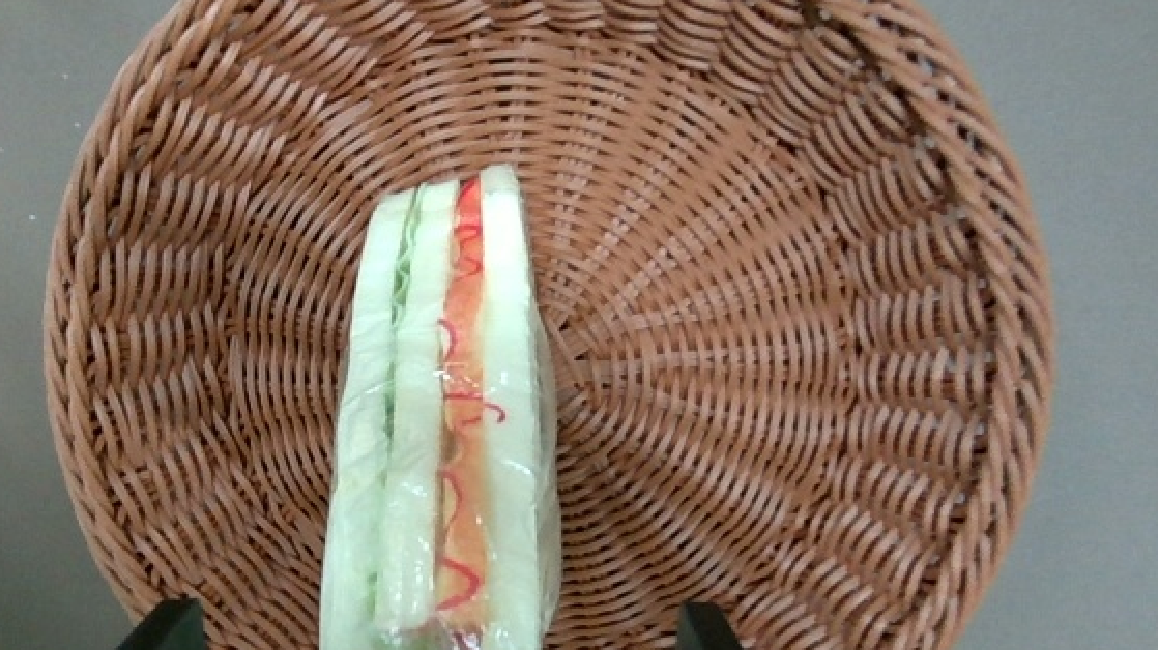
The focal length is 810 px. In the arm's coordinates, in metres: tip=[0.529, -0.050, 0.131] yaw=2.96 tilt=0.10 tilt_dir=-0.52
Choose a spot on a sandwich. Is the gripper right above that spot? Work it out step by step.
Sandwich: pixel (444, 450)
Going straight down, the gripper lands at: (454, 592)
Error right in the picture: about -0.005 m
Error up in the picture: about 0.027 m
Picture right, in the arm's axes = (cos(yaw), sin(yaw)) = (cos(2.96), sin(2.96)) = (-0.984, 0.181)
Picture up, in the arm's axes = (-sin(yaw), cos(yaw)) = (-0.181, -0.984)
Move = error right * picture right + error up * picture up = -0.005 * (-0.984, 0.181) + 0.027 * (-0.181, -0.984) = (0.000, -0.027) m
New position = tip + move = (0.529, -0.050) + (0.000, -0.027) = (0.529, -0.077) m
Length of the move = sqrt(0.000^2 + (-0.027)^2) = 0.027 m
Lined up (within 0.02 m)? 0.027 >= 0.02, so no
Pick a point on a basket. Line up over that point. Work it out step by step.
Basket: pixel (815, 263)
Going straight down, the gripper lands at: (454, 592)
Error right in the picture: about 0.102 m
Error up in the picture: about 0.068 m
Picture right, in the arm's axes = (cos(yaw), sin(yaw)) = (cos(2.96), sin(2.96)) = (-0.984, 0.181)
Picture up, in the arm's axes = (-sin(yaw), cos(yaw)) = (-0.181, -0.984)
Move = error right * picture right + error up * picture up = 0.102 * (-0.984, 0.181) + 0.068 * (-0.181, -0.984) = (-0.113, -0.048) m
New position = tip + move = (0.529, -0.050) + (-0.113, -0.048) = (0.416, -0.098) m
Length of the move = sqrt((-0.113)^2 + (-0.048)^2) = 0.123 m
Already lined up (within 0.02 m)? 0.123 >= 0.02, so no
